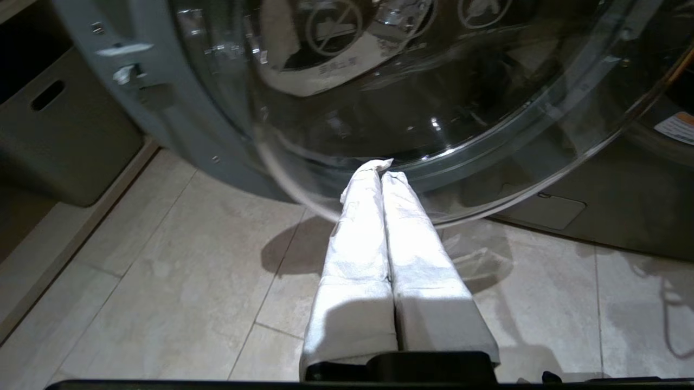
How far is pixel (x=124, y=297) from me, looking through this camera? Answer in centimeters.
78.8
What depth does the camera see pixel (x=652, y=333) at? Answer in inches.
27.1
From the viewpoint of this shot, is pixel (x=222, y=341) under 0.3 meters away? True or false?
False
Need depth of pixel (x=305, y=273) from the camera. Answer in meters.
0.792
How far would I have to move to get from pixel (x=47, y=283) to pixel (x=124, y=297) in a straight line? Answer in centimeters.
18.7
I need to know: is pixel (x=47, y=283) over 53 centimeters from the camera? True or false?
True
